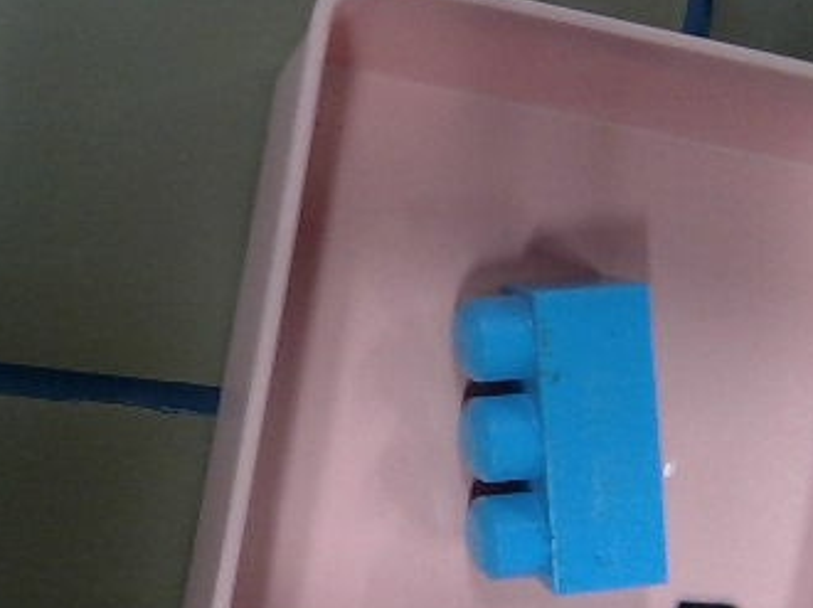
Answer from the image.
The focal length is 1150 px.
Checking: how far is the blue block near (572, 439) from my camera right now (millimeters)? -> I'd estimate 362 millimeters.
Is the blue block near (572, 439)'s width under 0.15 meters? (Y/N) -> Y
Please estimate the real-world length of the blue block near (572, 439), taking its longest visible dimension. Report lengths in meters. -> It measures roughly 0.10 meters.
